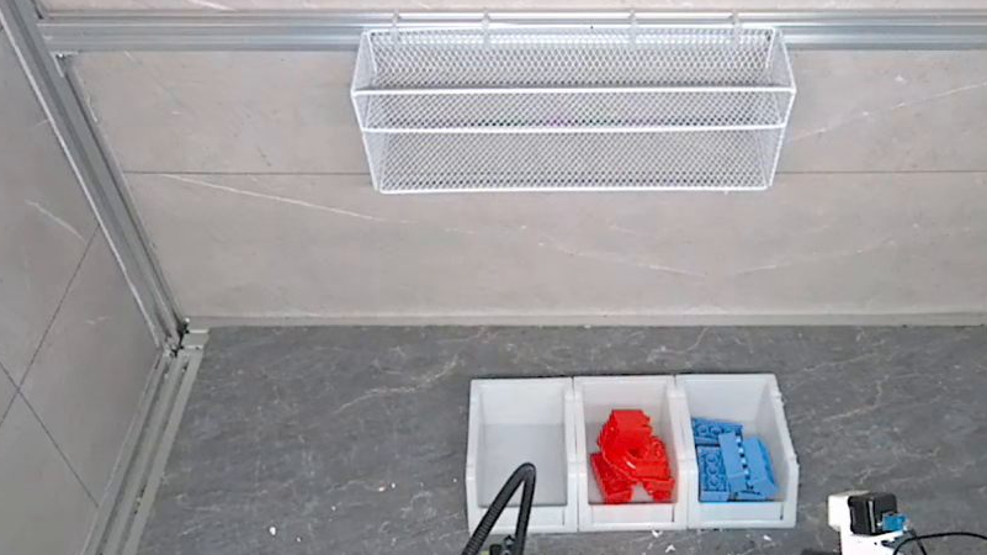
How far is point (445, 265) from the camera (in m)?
1.196
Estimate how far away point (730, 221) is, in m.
1.144
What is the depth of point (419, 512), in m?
1.048
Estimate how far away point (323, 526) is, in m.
1.031
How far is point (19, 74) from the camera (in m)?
0.937
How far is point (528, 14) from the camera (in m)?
0.929
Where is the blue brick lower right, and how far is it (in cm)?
(736, 466), 101.3 cm
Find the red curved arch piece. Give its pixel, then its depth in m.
(629, 455), 1.012 m
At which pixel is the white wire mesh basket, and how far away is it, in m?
(433, 117), 0.903 m
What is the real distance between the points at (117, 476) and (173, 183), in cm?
37.5
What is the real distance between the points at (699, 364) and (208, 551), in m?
0.646
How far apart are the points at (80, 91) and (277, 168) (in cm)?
22.0
